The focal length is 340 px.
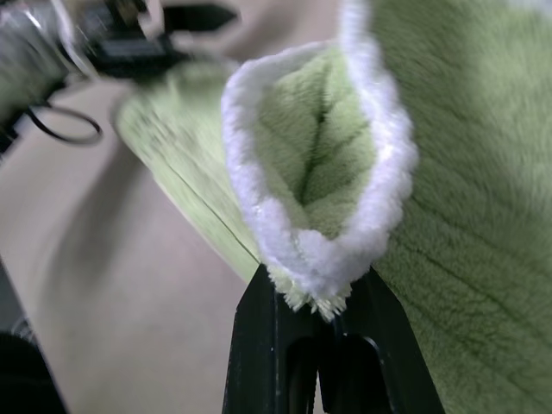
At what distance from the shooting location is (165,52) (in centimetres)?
23.2

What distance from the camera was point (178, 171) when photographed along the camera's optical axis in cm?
23.5

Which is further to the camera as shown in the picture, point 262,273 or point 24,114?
point 24,114

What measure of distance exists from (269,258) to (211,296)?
13.2 centimetres

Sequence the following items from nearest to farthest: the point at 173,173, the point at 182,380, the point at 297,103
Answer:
the point at 297,103
the point at 182,380
the point at 173,173

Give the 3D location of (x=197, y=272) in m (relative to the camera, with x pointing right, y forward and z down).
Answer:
(-0.044, 0.198, 0.039)

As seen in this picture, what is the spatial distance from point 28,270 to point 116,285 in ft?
0.44

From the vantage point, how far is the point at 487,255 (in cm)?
8.2

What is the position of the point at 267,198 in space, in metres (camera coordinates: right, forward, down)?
(-0.001, 0.062, -0.001)

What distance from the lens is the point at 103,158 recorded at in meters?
0.33

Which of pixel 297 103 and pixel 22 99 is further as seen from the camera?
pixel 22 99

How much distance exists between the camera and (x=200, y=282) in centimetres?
19.4

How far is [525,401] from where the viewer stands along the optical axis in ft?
0.24

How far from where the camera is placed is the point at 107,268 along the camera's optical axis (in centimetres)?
24.5

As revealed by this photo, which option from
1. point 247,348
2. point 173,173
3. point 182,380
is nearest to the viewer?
point 247,348

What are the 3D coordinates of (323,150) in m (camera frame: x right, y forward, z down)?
(0.013, 0.089, -0.014)

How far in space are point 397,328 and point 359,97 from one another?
53 millimetres

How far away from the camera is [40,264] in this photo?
0.972 ft

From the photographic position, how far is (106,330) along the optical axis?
0.706 feet

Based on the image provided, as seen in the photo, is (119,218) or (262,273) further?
(119,218)

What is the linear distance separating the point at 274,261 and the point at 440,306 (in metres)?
0.04

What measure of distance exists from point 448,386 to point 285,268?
0.05 meters

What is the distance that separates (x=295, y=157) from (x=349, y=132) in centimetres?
1.5
